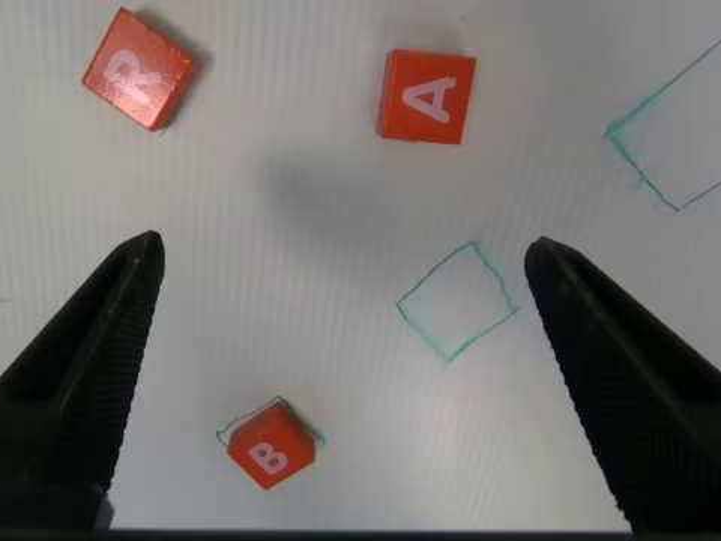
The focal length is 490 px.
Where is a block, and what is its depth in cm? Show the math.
Position in the image: (427, 84)
Endpoints: (421, 140), (432, 52)
Size in the image = √((432 - 421)² + (140 - 52)²) = 89 px
Actual size ≈ 2.9 cm
Depth = focal length × actual size / size in the image = 490 × 2.9 / 89 = 16.0 cm
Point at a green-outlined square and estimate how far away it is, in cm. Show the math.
Position in the image: (481, 272)
Endpoints: (418, 331), (498, 272)
Size in the image = √((498 - 418)² + (331 - 272)²) = 99 px
Actual size ≈ 4.3 cm
Depth = focal length × actual size / size in the image = 490 × 4.3 / 99 = 21.3 cm
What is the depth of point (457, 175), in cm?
19.3
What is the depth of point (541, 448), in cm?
23.8
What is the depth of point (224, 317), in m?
0.216
